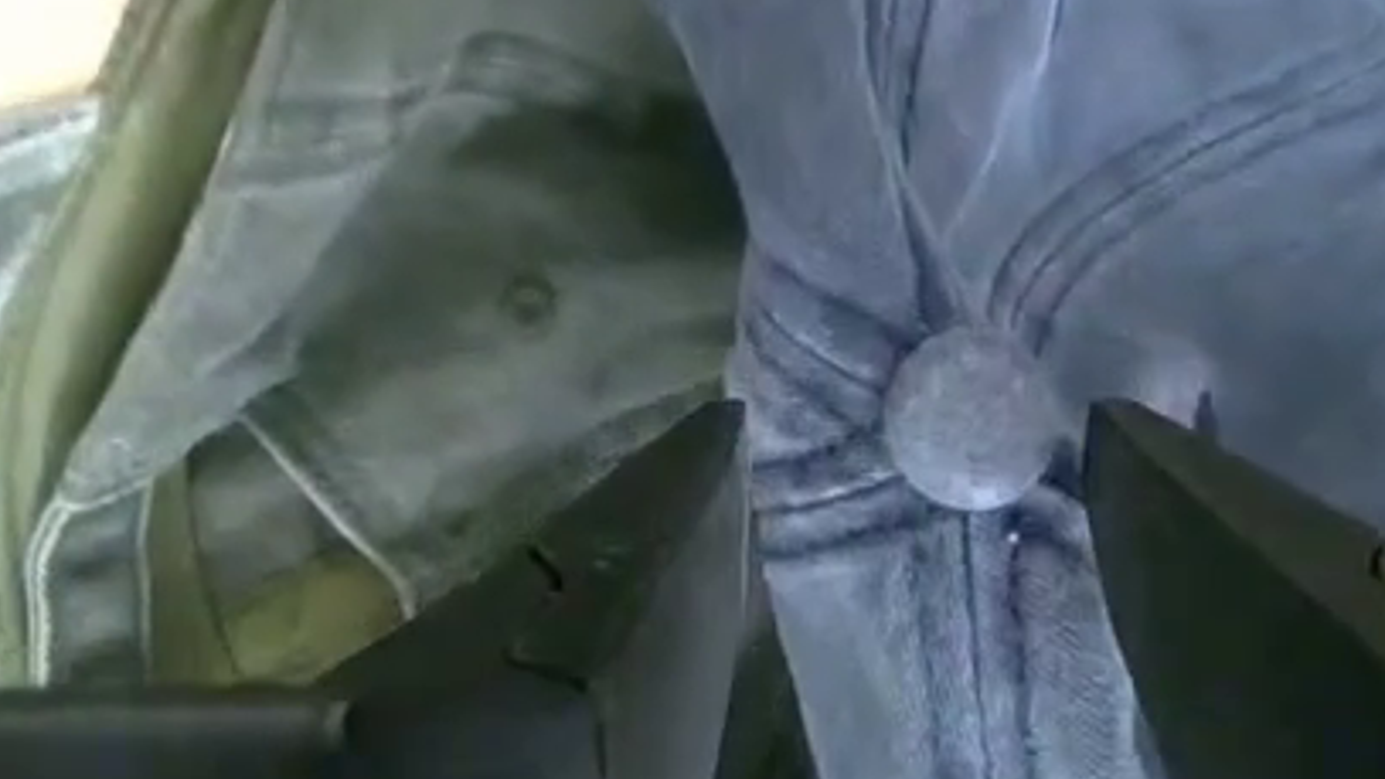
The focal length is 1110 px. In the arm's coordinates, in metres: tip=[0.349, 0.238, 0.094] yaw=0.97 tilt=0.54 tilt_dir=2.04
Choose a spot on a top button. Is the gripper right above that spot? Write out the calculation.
Top button: pixel (971, 420)
Going straight down, the gripper lands at: (896, 436)
Error right in the image ≈ 0.008 m
Error up in the image ≈ 0.002 m
Image right, in the arm's axes = (cos(yaw), sin(yaw)) = (cos(0.97), sin(0.97)) = (0.565, 0.825)
Image up, in the arm's axes = (-sin(yaw), cos(yaw)) = (-0.825, 0.565)
Move = error right * image right + error up * image up = 0.008 * (0.565, 0.825) + 0.002 * (-0.825, 0.565) = (0.003, 0.008) m
Target = tip + move = (0.349, 0.238) + (0.003, 0.008) = (0.352, 0.246) m
Length of the move = sqrt(0.003^2 + 0.008^2) = 0.009 m
Lined up (within 0.02 m)? 0.009 < 0.02, so yes
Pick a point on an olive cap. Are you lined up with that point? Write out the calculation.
Olive cap: pixel (331, 321)
Going straight down, the gripper lands at: (896, 436)
Error right in the image ≈ -0.067 m
Error up in the image ≈ 0.015 m
Image right, in the arm's axes = (cos(yaw), sin(yaw)) = (cos(0.97), sin(0.97)) = (0.565, 0.825)
Image up, in the arm's axes = (-sin(yaw), cos(yaw)) = (-0.825, 0.565)
Move = error right * image right + error up * image up = -0.067 * (0.565, 0.825) + 0.015 * (-0.825, 0.565) = (-0.050, -0.047) m
Target = tip + move = (0.349, 0.238) + (-0.050, -0.047) = (0.299, 0.191) m
Length of the move = sqrt((-0.050)^2 + (-0.047)^2) = 0.069 m
Lined up (within 0.02 m)? 0.069 >= 0.02, so no
